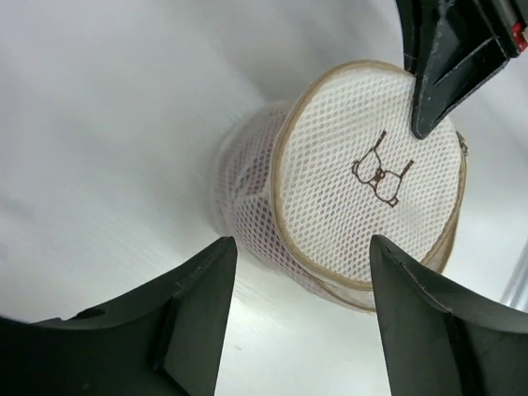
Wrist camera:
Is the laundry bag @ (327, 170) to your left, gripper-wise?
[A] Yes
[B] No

B

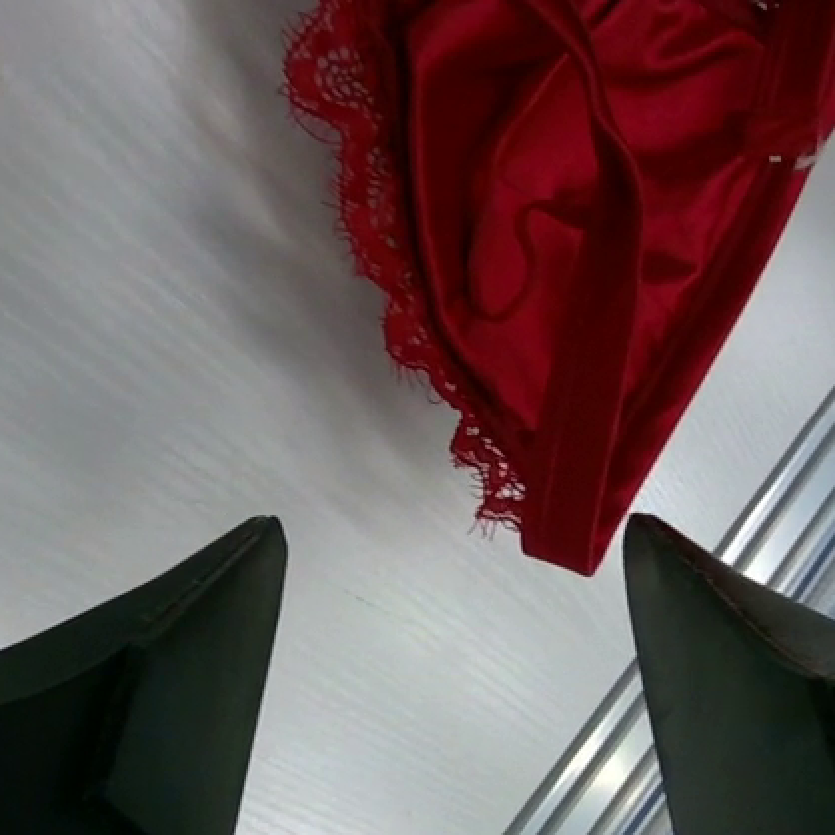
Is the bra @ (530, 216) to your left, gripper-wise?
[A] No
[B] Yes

A

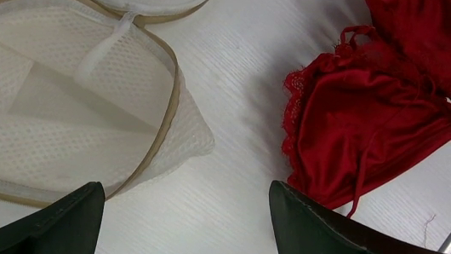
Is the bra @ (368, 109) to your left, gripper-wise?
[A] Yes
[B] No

B

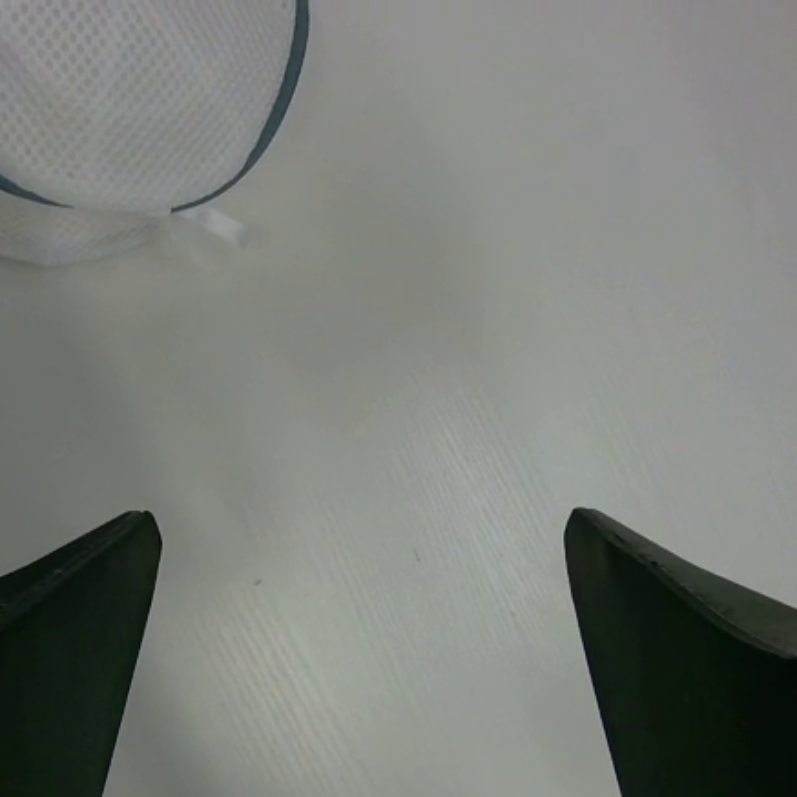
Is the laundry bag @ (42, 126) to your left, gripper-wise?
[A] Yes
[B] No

A

